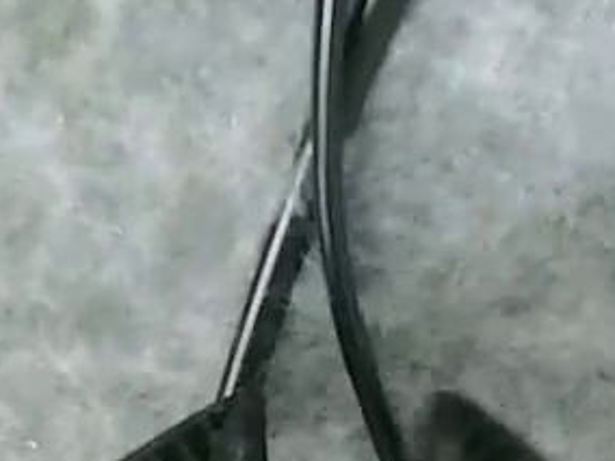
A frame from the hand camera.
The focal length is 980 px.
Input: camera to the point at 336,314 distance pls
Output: 4.9 inches
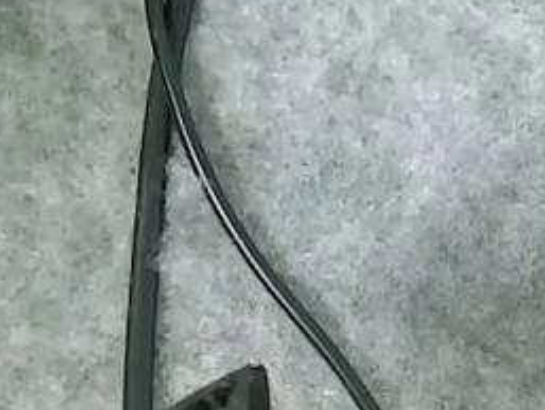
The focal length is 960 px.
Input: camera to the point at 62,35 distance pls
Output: 7.4 inches
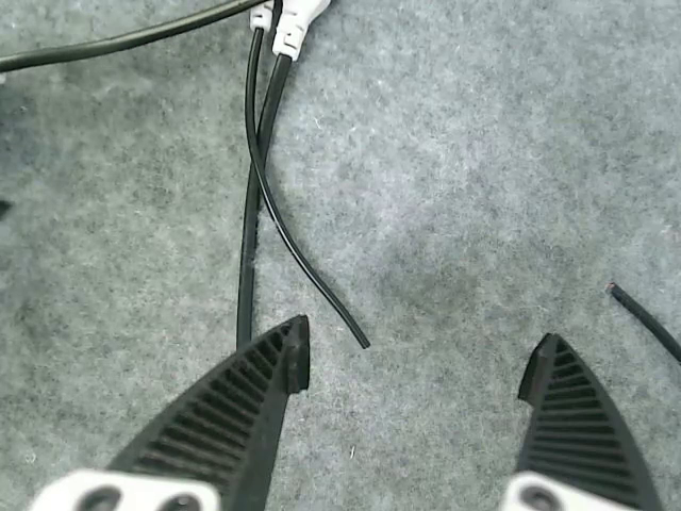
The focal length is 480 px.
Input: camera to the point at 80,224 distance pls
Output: 7.1 inches
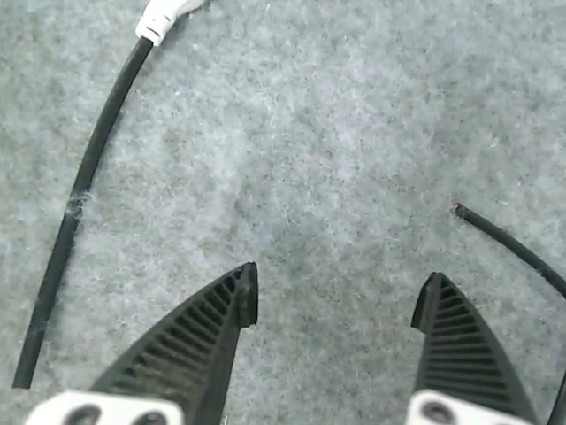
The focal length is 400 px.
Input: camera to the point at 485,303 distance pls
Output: 6.3 inches
